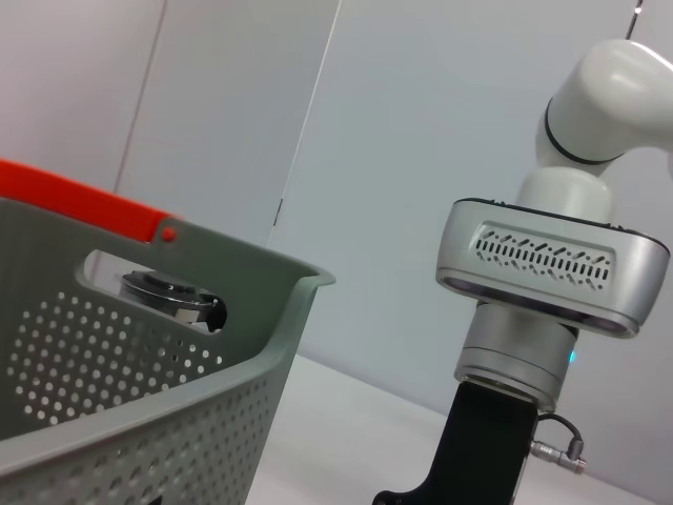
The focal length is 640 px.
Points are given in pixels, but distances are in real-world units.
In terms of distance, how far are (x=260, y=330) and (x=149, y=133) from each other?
32.0 cm

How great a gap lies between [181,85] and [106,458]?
0.519 metres

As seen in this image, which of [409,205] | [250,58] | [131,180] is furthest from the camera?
[409,205]

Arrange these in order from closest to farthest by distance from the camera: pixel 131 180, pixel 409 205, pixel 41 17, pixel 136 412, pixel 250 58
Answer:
pixel 136 412 < pixel 41 17 < pixel 131 180 < pixel 250 58 < pixel 409 205

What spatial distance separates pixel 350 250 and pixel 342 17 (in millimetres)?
330

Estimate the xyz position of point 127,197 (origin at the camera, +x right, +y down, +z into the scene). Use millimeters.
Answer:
(-192, -57, 614)

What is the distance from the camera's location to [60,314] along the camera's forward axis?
422mm

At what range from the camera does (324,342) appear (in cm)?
90.2

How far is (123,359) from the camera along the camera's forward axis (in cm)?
41.1

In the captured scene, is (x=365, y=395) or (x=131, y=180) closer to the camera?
(x=131, y=180)

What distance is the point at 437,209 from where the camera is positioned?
2.800 feet

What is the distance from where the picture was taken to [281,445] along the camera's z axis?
58.3 cm

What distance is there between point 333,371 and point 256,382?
59.7 centimetres

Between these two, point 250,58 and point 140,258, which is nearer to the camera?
point 140,258

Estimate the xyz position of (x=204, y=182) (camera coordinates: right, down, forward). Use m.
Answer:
(-0.142, -0.085, 0.731)

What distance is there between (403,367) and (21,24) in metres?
0.600

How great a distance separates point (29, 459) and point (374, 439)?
551mm

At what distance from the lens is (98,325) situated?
42.0 centimetres

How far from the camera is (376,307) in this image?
0.876 m

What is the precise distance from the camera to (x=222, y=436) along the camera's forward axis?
27.1 cm

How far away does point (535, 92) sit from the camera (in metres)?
0.820

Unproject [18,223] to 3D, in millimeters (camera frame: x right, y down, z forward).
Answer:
(-203, -22, 422)
